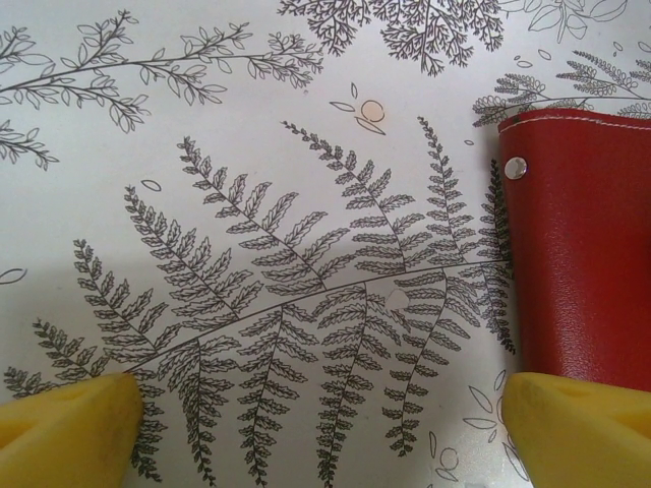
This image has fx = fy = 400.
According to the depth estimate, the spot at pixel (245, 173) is 11.1 centimeters from the camera.
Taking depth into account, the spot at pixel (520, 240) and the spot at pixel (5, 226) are 13.8 centimeters apart.
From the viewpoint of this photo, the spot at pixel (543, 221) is 11.4 centimeters away.
